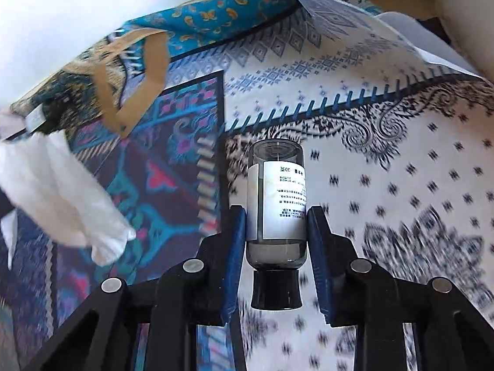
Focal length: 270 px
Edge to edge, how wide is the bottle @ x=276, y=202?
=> around 2.5 cm
